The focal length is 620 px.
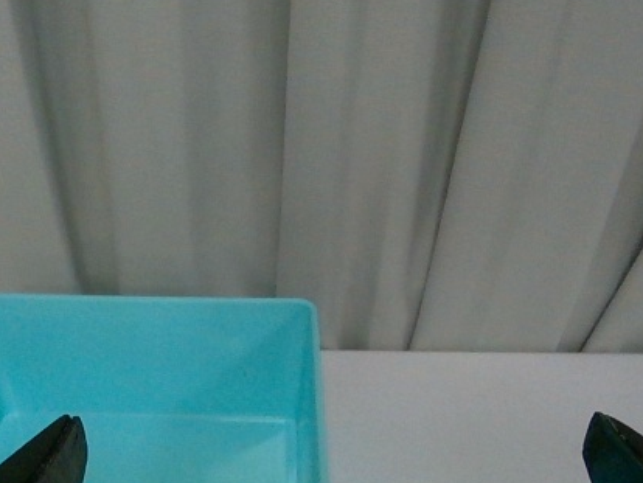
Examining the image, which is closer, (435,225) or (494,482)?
(494,482)

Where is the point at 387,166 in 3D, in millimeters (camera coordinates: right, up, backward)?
(47, 53, -458)

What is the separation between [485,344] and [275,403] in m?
0.205

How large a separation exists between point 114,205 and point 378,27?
22.4cm

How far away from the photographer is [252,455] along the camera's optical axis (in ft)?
1.392

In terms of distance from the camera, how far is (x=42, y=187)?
43.2 centimetres

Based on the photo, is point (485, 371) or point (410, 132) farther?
point (485, 371)

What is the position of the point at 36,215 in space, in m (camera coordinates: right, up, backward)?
(-0.210, 0.020, -0.444)

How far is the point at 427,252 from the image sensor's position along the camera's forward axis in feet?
1.649

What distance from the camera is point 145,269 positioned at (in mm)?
488

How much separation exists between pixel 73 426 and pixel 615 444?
3.25 inches

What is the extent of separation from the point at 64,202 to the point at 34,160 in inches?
1.66

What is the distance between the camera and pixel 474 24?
0.419 meters

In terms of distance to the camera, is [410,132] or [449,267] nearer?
[410,132]

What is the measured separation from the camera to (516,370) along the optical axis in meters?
0.538

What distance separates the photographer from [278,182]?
470mm

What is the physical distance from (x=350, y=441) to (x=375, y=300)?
4.95 inches

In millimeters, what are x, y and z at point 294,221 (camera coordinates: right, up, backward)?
(-21, 15, -475)

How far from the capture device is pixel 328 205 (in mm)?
470

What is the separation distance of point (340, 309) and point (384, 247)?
7.0 centimetres

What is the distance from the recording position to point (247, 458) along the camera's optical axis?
42.1cm
